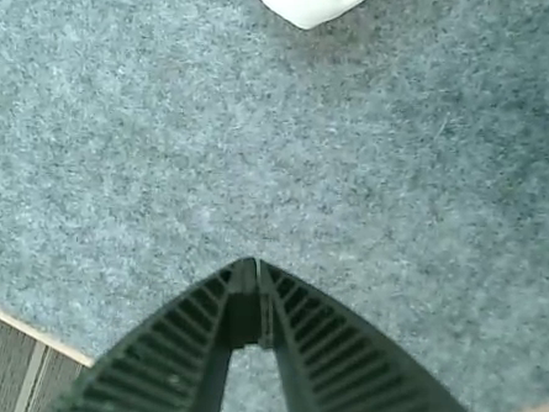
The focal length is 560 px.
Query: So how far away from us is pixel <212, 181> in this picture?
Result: The camera is 21.6 centimetres from pixel <212, 181>.
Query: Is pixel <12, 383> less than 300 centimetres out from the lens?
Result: Yes.
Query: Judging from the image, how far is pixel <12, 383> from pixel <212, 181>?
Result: approx 113.4 centimetres
